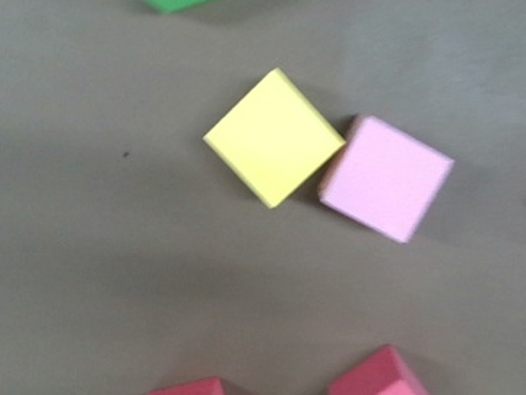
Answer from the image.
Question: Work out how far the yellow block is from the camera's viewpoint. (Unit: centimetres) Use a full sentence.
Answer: As far as I can tell, the yellow block is 34.7 cm from the camera.

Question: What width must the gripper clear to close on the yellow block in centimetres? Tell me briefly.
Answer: Measured across, the yellow block comes to 6.2 cm.

